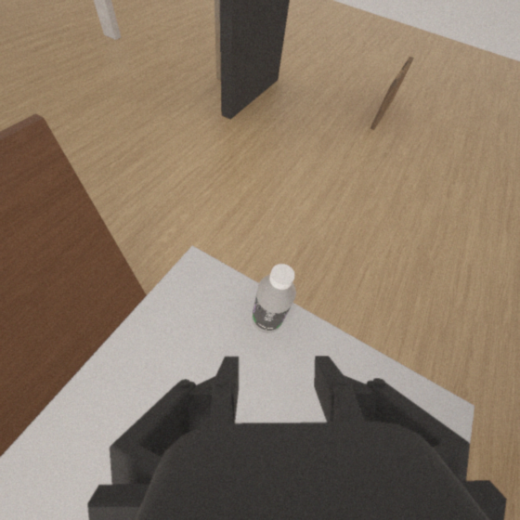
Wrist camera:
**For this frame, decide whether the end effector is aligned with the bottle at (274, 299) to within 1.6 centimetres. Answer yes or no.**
No

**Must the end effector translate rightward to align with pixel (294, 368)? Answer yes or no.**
Yes

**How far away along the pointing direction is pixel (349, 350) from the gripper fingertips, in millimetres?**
312 millimetres

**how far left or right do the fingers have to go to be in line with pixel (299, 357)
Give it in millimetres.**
59 millimetres right

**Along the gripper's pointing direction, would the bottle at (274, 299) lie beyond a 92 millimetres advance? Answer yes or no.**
Yes

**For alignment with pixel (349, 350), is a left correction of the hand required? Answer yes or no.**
No

